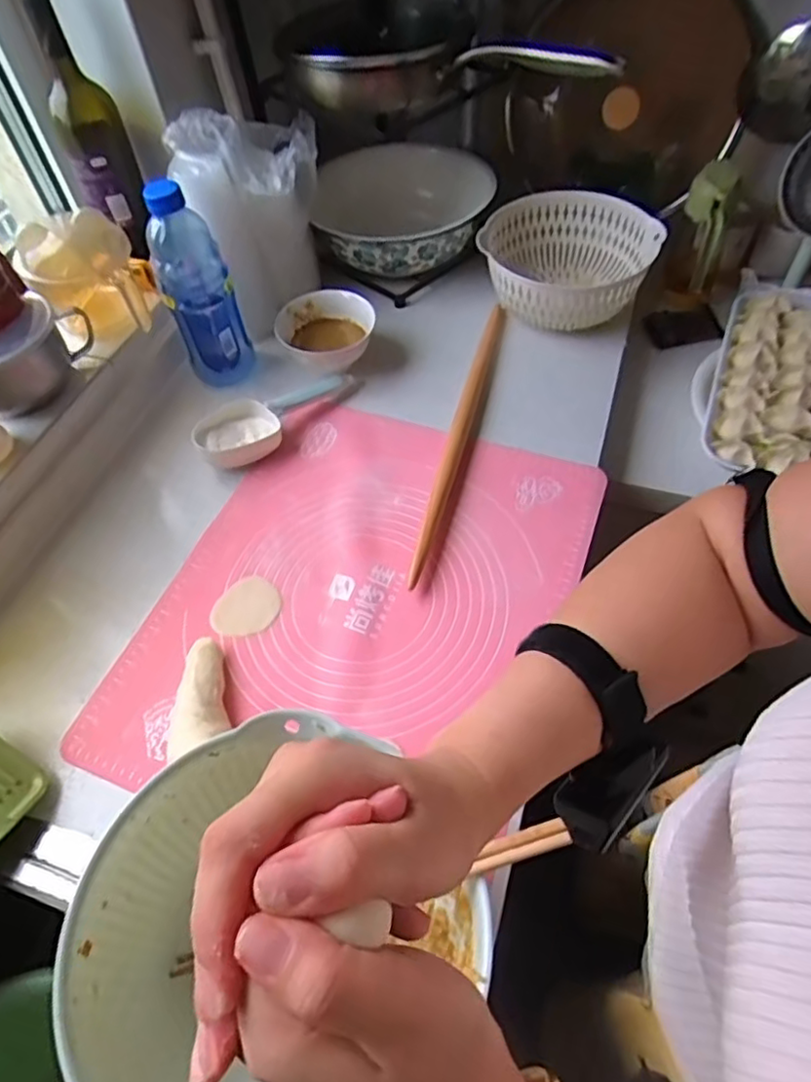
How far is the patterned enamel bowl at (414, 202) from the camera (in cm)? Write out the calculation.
Opposite edges: (312, 199), (494, 199)
True span ≈ 27.5 cm
Apparent span = 494 - 312 = 182 px
Focal length ≈ 640 px
Depth = focal length × true span / apparent span = 640 × 27.5 / 182 = 96.7 cm
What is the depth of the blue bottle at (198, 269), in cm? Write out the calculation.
Opposite edges: (150, 181), (237, 382)
True span ≈ 26.6 cm
Apparent span = √((237 - 150)² + (382 - 181)²) = 219 px
Depth = focal length × true span / apparent span = 640 × 26.6 / 219 = 77.7 cm
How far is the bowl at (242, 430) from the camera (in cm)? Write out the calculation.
Opposite edges: (203, 456), (274, 413)
True span ≈ 10.0 cm
Apparent span = √((274 - 203)² + (456 - 413)²) = 83 px
Depth = focal length × true span / apparent span = 640 × 10.0 / 83 = 77.1 cm
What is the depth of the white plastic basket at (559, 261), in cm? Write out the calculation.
Opposite edges: (475, 238), (666, 236)
True span ≈ 26.6 cm
Apparent span = √((666 - 475)² + (238 - 236)²) = 191 px
Depth = focal length × true span / apparent span = 640 × 26.6 / 191 = 89.1 cm
